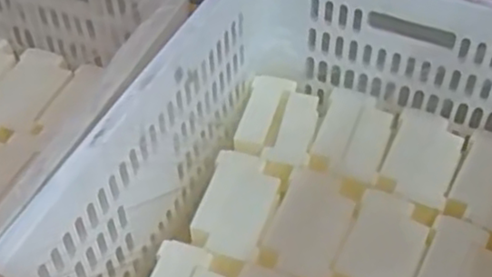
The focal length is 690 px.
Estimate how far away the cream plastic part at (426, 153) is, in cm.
74.7
